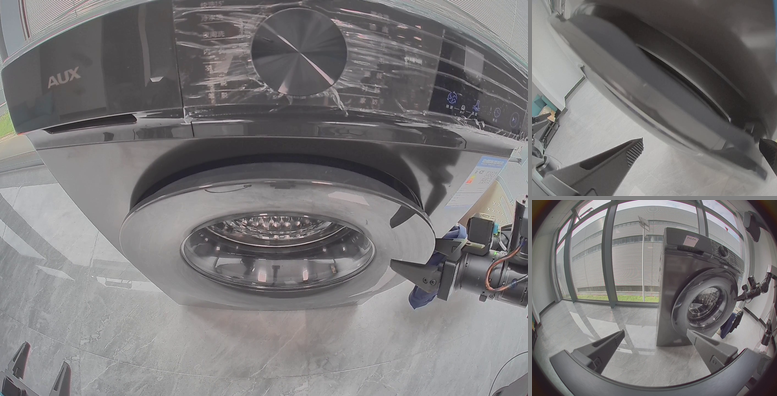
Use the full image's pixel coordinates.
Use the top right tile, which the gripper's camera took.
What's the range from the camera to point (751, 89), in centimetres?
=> About 6.0 centimetres from the camera.
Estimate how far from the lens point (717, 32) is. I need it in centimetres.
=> I'd estimate 4.9 centimetres.
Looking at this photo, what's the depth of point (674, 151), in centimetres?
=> The depth is 71.4 centimetres.
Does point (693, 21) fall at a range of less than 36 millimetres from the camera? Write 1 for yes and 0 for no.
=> 0
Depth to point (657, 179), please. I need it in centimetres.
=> 66.6 centimetres.
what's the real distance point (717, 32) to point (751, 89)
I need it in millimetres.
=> Roughly 42 millimetres.
